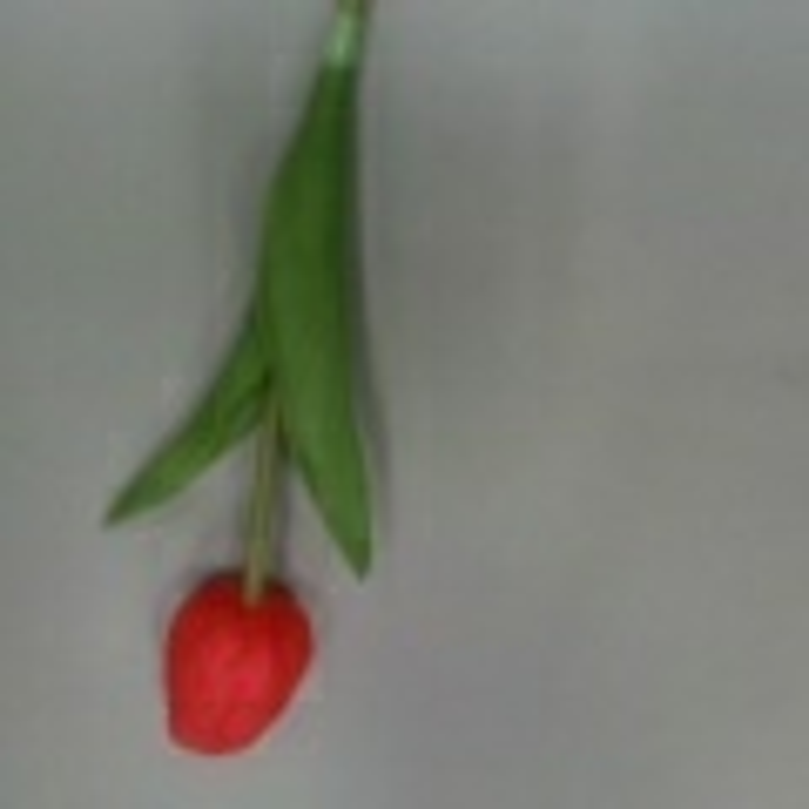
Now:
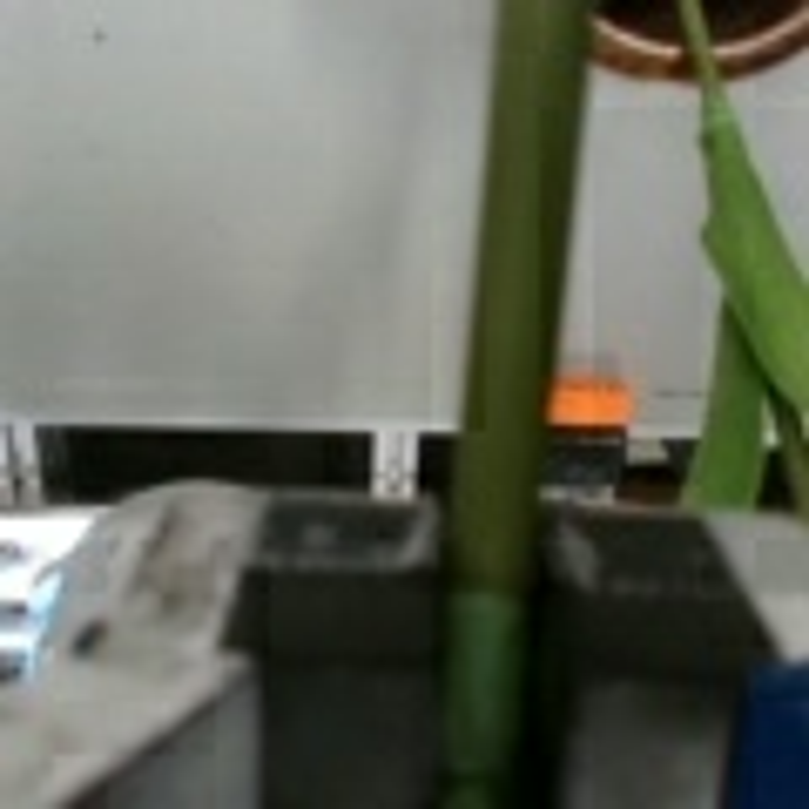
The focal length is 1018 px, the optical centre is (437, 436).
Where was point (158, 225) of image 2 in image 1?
out of view
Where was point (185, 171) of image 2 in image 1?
out of view
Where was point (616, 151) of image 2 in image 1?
out of view
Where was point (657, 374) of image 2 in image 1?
out of view
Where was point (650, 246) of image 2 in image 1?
out of view
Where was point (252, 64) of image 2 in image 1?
out of view
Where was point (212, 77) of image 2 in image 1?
out of view
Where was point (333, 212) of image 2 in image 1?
out of view
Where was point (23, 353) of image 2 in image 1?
out of view
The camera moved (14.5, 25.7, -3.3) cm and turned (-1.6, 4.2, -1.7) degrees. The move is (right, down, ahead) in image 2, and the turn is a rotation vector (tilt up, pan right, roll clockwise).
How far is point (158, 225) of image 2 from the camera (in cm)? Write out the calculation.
Same point in image 1: out of view, so can't triangulate
Estimated depth ≈ 37.4 cm
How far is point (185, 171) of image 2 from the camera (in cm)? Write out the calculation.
Same point in image 1: out of view, so can't triangulate
Estimated depth ≈ 36.6 cm
